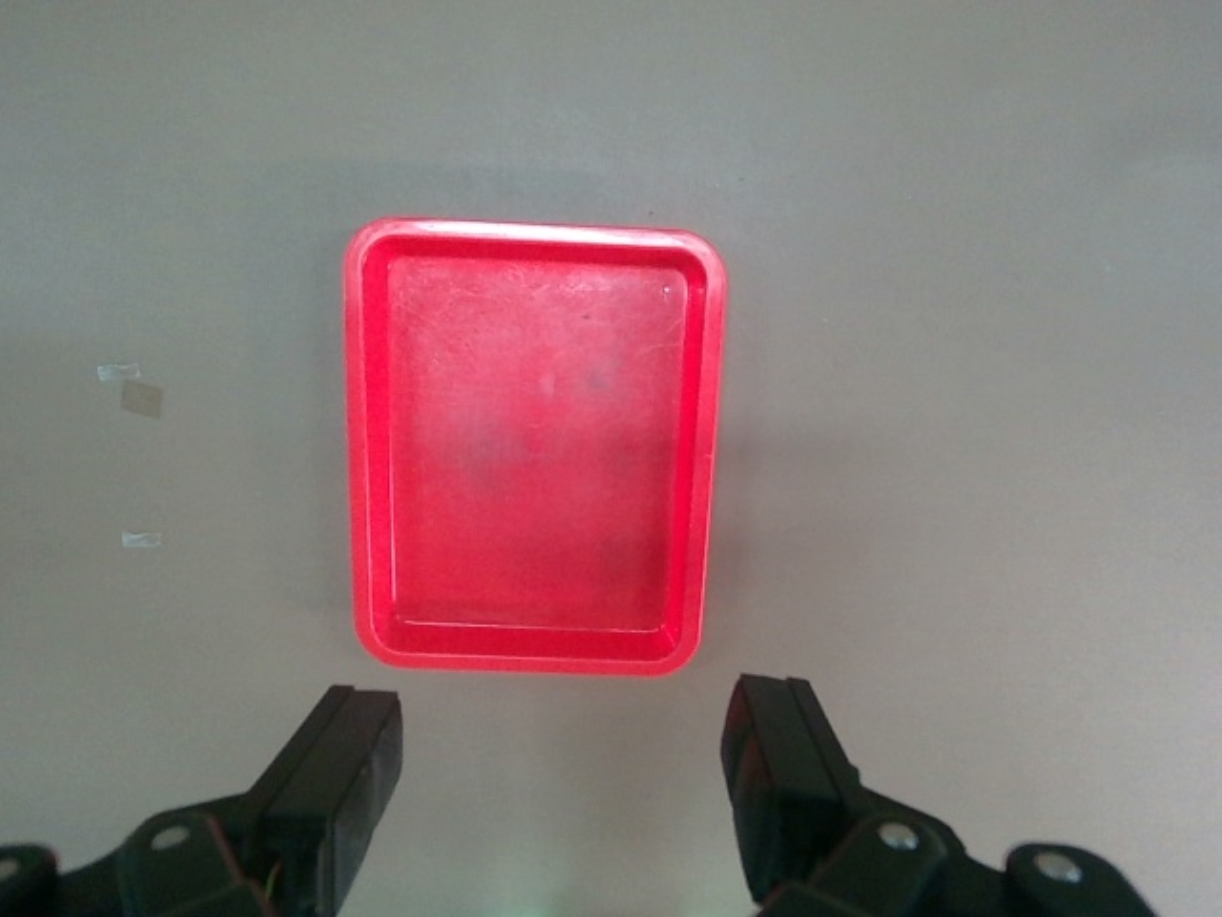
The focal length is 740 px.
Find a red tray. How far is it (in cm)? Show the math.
Position in the image: (537, 363)
Endpoints: (518, 669), (538, 226)
Apparent size = sqrt((538 - 518)^2 + (669 - 226)^2) = 443 px
Real size: about 32.9 cm
Distance = focal length * real size / apparent size = 740 * 32.9 / 443 = 55.0 cm
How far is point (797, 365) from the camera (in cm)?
55.3
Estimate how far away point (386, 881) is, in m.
0.646
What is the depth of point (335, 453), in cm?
56.3
